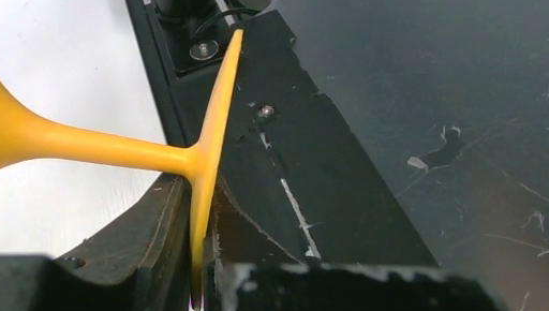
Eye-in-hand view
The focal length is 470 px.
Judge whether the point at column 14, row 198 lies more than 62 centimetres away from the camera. No.
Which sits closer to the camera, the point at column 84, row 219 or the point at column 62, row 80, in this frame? The point at column 84, row 219, by the look of it.
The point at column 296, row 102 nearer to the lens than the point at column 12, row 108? No.
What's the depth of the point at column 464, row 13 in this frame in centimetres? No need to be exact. Close to 46 centimetres.
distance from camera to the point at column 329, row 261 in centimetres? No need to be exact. About 33 centimetres.
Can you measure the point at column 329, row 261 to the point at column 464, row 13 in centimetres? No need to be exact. I'd say 29 centimetres.
